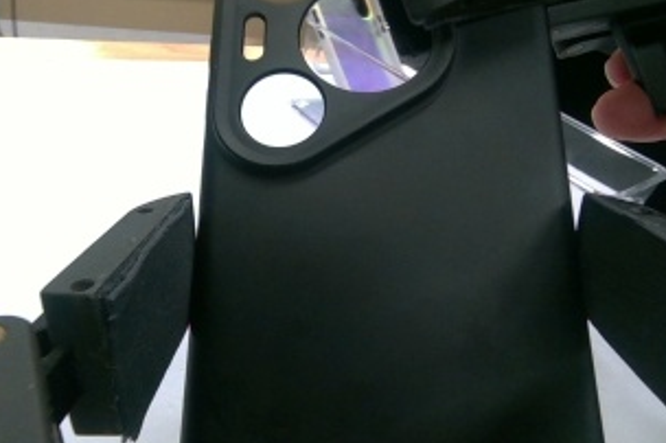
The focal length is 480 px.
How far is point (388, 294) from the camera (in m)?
0.082
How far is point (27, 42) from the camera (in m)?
0.427
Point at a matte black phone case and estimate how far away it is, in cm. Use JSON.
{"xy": [388, 362], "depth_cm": 7.8}
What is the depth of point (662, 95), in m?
0.133
